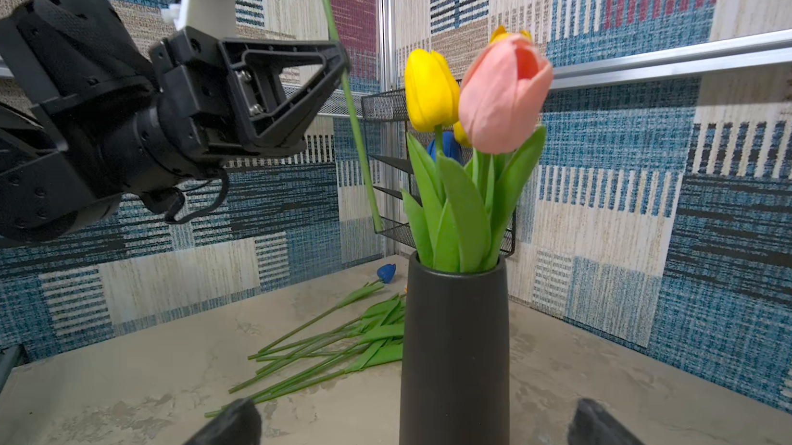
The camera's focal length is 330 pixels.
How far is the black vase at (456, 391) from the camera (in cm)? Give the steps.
True size ≈ 8.0 cm
Endpoints: (401, 390), (508, 392)
Size in the image = √((508 - 401)² + (392 - 390)²) = 107 px
Distance = focal length × true size / size in the image = 330 × 8.0 / 107 = 24.7 cm
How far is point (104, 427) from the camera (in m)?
0.371
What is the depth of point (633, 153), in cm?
49.0
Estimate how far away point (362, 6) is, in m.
0.786
